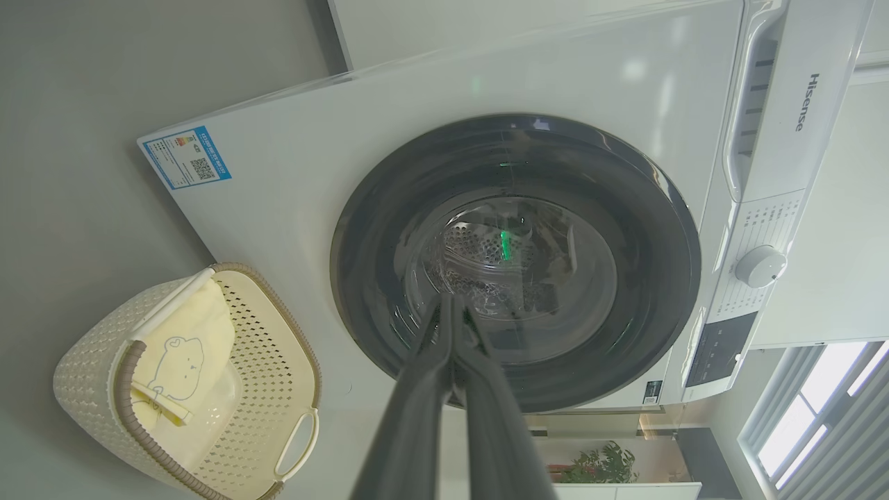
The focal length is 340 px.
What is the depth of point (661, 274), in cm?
39.3
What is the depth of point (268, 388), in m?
0.514
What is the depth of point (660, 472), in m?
2.995
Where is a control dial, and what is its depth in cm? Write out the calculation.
Pixel: (760, 266)
Opposite edges: (746, 284), (774, 248)
Apparent span = sqrt((774 - 746)^2 + (284 - 248)^2) = 46 px
Physical span: about 5.4 cm
Depth = focal length * physical span / apparent span = 340 * 5.4 / 46 = 39.9 cm
